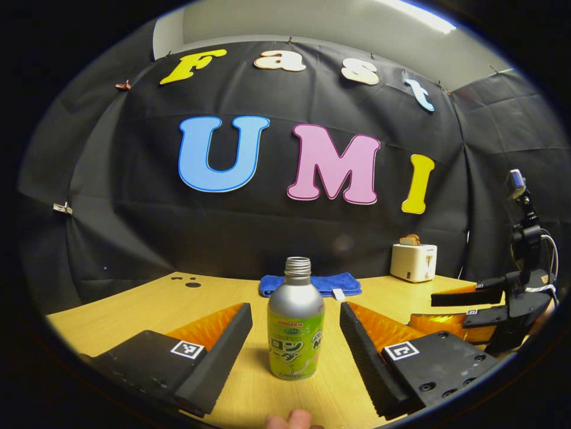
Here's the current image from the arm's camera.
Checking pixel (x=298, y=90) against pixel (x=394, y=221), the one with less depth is pixel (x=298, y=90).
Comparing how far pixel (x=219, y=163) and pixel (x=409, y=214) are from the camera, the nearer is pixel (x=219, y=163).
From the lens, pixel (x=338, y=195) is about 67.7 cm away.
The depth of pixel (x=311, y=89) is 63.5 cm.
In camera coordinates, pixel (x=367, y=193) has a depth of 69.0 cm.
